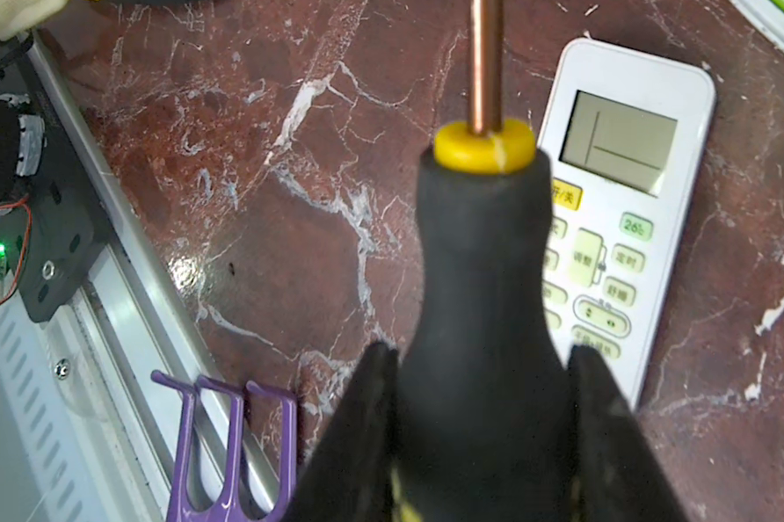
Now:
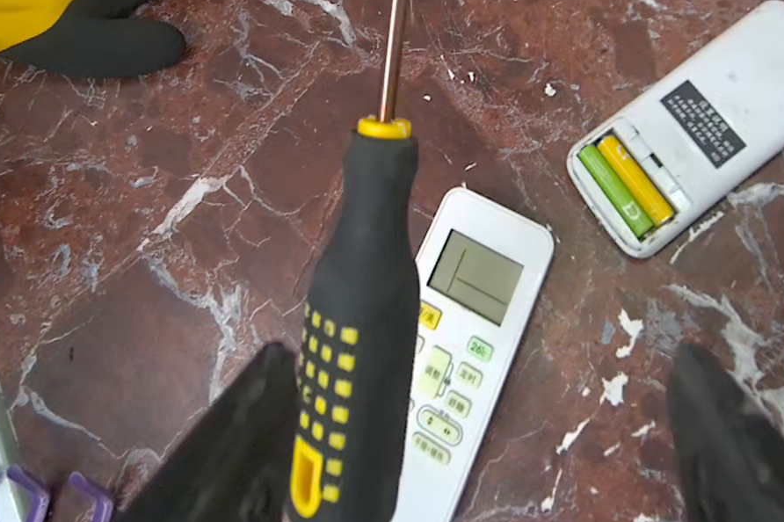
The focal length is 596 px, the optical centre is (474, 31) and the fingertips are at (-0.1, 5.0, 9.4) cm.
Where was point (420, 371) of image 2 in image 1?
[568, 257]
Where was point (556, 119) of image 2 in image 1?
out of view
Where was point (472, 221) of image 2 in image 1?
[603, 77]
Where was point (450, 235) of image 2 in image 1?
[577, 97]
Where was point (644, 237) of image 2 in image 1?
out of view
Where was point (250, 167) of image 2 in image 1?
[350, 61]
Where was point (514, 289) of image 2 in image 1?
[669, 149]
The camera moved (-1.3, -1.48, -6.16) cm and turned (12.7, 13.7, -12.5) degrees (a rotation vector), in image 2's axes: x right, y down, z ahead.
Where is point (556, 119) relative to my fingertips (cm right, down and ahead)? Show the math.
Match in image 1: out of view, so can't triangulate
Estimated depth ≈ 30.0 cm
Right of the camera ≈ 4.1 cm
Down from the camera ≈ 4.1 cm
From the fingertips = (right, down, depth) − fingertips = (4.1, 4.1, 30.0) − (-0.1, 5.0, 9.4) = (4.2, -0.9, 20.6) cm
Between the fingers? no
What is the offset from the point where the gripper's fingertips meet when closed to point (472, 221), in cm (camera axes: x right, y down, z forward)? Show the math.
Match in image 1: (603, 77)
Lens distortion: small
Corrected for the turn = (603, 77) rotated by (-12.7, -13.7, 12.5) degrees = (434, 224)
Disparity in x = 434 − 472 = -38 px
Pixels from centre = 434 − 474 = -40 px
Depth = (focal length × move right − pixels from centre × move ahead) / disparity = (596 × (-1.3) − (-40) × (-6.16)) / (-38) = (-774.8 − 246.4) / (-38) = -1021.2 / (-38) = 26.9 cm
Right of the camera ≈ -0.1 cm
Down from the camera ≈ 8.0 cm
From the fingertips = (right, down, depth) − fingertips = (-0.1, 8.0, 26.9) − (-0.1, 5.0, 9.4) = (0.0, 3.0, 17.5) cm
Between the fingers? no
